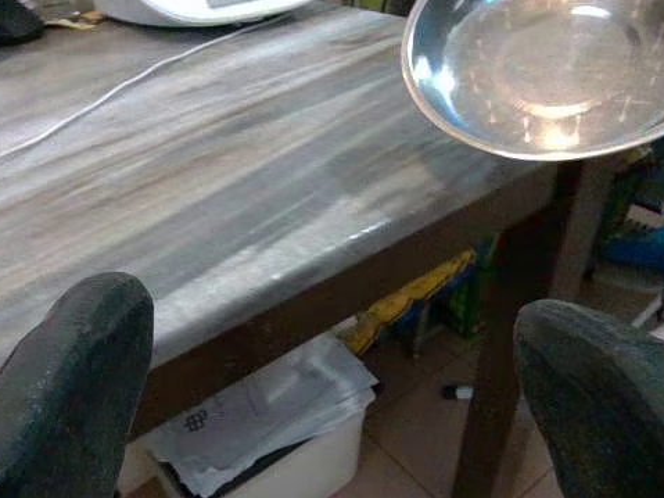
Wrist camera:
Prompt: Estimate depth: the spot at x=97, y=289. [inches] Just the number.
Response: 3.4

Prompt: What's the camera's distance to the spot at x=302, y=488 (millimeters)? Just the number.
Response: 830

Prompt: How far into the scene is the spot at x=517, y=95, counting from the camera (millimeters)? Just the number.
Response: 316

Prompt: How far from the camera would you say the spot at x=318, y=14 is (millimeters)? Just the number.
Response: 631

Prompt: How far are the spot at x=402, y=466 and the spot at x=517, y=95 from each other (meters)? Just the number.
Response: 0.789

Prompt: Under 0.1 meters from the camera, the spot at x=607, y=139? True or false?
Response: false

